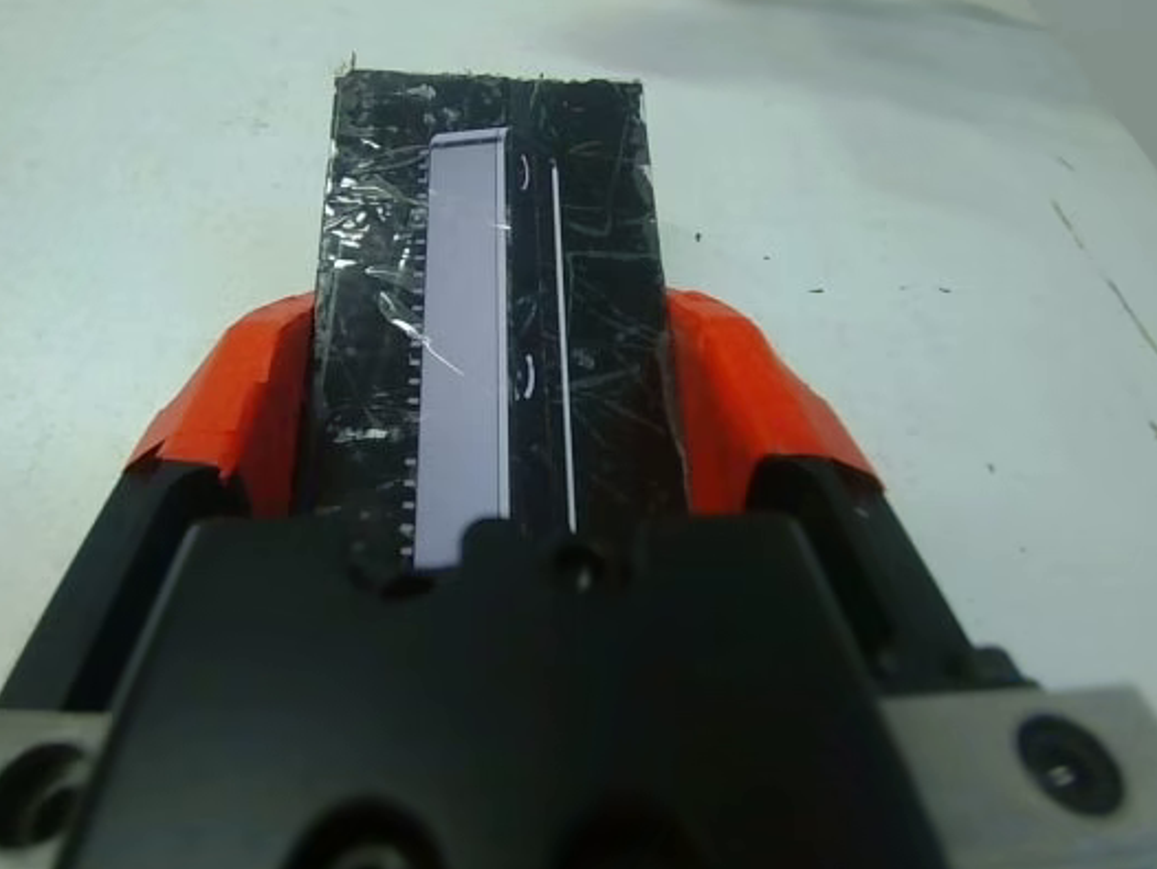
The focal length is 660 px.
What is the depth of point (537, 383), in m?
0.110
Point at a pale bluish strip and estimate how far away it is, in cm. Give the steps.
Position in the image: (471, 324)
Opposite edges: (423, 347), (507, 347)
Apparent size = 507 − 423 = 84 px
Real size ≈ 1.4 cm
Distance = focal length × real size / apparent size = 660 × 1.4 / 84 = 11.0 cm
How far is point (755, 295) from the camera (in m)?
0.163
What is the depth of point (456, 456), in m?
0.105
